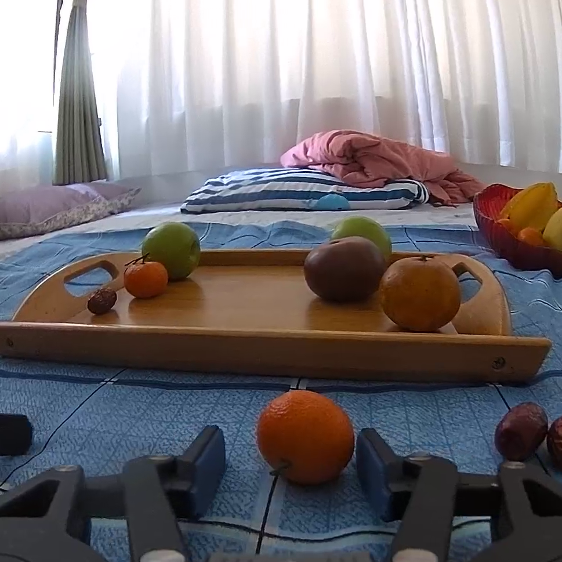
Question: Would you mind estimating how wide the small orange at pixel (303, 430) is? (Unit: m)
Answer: roughly 0.035m

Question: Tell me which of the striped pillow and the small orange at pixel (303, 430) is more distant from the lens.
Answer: That would be the striped pillow.

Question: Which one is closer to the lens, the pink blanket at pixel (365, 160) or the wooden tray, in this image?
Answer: Looks like the wooden tray.

